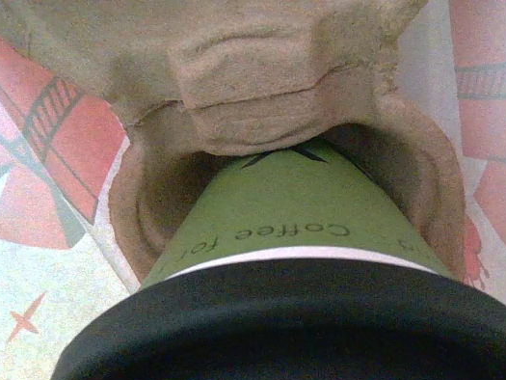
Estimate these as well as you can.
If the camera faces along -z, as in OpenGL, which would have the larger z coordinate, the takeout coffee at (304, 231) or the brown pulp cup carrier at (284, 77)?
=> The takeout coffee.
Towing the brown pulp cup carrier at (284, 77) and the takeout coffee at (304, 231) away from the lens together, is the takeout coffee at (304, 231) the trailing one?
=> Yes.
